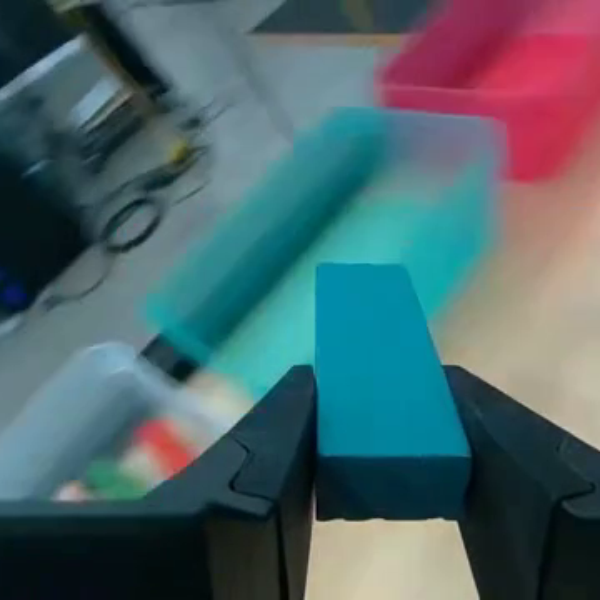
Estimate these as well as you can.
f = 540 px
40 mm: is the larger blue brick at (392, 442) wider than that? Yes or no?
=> no
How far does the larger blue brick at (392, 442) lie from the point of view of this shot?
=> 8.3 cm
